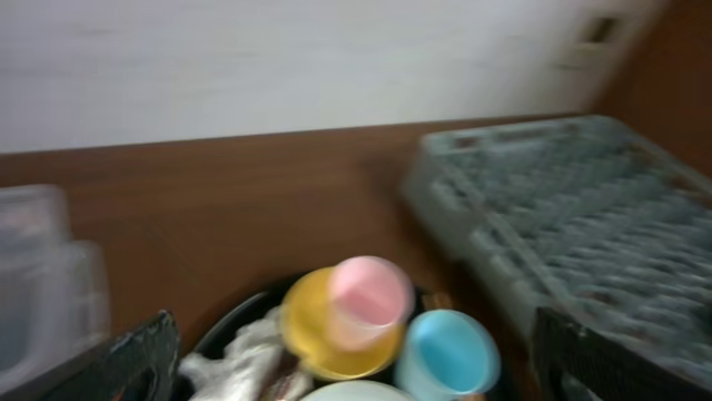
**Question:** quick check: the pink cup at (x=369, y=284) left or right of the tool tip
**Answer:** right

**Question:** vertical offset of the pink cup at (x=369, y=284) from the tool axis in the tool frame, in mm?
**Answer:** 160 millimetres down

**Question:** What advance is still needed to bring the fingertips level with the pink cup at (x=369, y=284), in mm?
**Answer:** 215 millimetres

